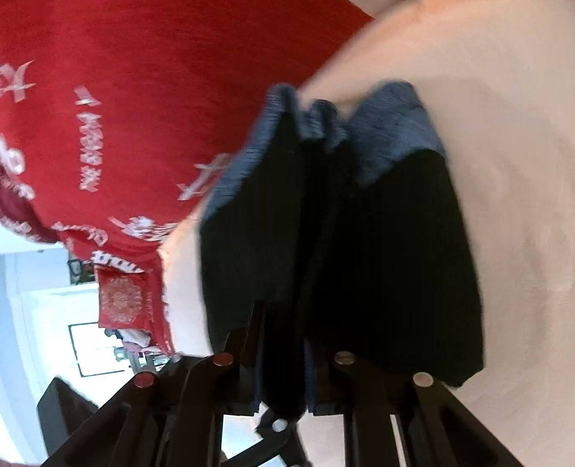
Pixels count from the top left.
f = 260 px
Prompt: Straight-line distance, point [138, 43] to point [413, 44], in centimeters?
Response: My estimate is 21.0 cm.

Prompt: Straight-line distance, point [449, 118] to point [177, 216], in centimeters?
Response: My estimate is 50.1 cm.

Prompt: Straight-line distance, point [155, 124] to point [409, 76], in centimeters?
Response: My estimate is 24.9 cm.

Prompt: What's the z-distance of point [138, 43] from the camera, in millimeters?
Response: Estimated at 144 mm.

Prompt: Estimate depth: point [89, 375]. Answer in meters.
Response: About 2.811 m.

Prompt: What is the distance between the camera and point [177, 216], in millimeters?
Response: 502 mm or so.

